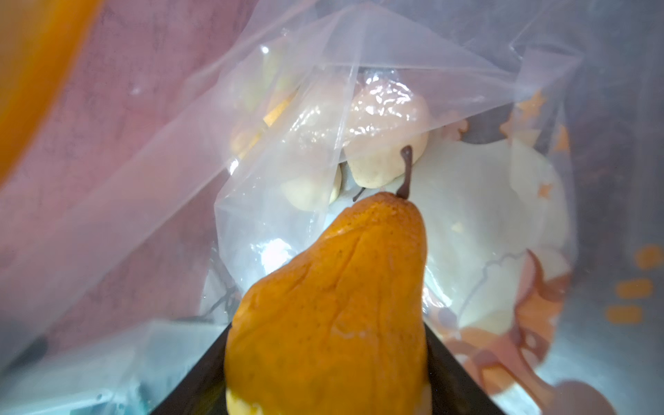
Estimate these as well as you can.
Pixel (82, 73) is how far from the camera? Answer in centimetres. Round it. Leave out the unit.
42
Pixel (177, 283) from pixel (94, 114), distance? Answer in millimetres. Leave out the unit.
395
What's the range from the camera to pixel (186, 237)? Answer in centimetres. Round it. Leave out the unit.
60
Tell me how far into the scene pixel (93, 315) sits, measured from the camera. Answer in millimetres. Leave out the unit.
518
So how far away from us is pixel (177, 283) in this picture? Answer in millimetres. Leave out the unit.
611
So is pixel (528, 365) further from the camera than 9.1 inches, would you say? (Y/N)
N
